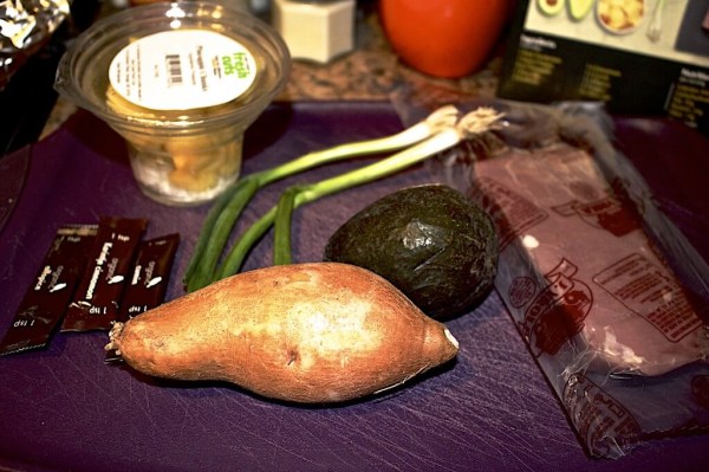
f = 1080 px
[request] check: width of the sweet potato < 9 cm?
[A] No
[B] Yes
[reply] B
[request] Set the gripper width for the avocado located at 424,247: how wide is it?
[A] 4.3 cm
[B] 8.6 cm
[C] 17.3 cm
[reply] B
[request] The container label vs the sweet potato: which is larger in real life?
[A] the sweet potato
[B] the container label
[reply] A
